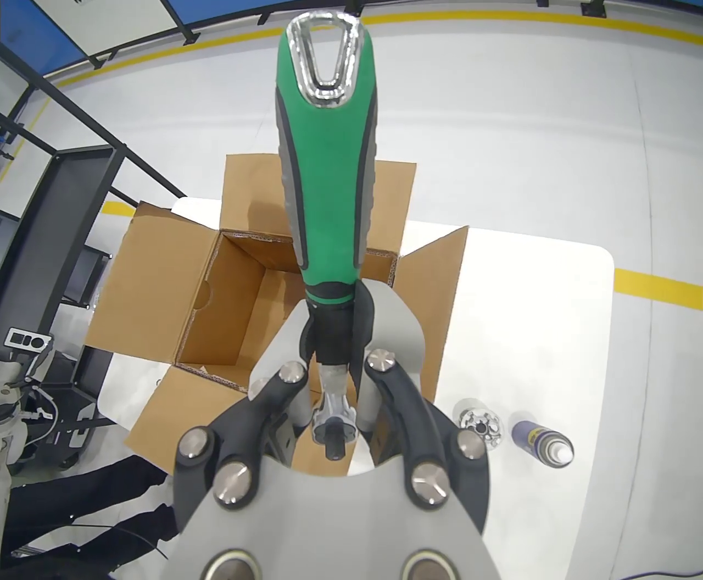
The box @ x=158, y=285 and the ratchet @ x=324, y=165: which is further from the camera?
Options: the ratchet | the box
-> the box
Tell me the distance from the viewpoint to pixel x=188, y=123.
Options: 906 mm | 1743 mm | 471 mm | 245 mm
-> 1743 mm
How far is pixel x=188, y=123 from the small blue spray can @ x=540, y=439?
Options: 2339 mm | 1184 mm
-> 2339 mm
Determine whether the small blue spray can @ x=540, y=439 is positioned at a distance of less than 190 mm from the camera.
Options: Yes | No
-> No
